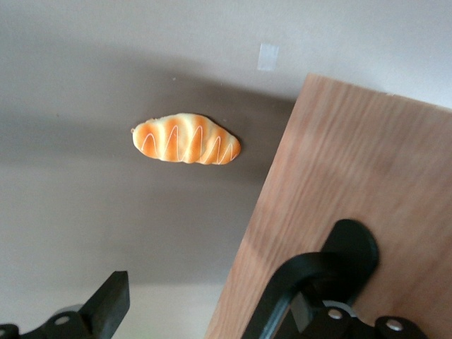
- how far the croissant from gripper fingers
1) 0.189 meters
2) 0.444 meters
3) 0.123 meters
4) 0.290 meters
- 1) 0.189 meters
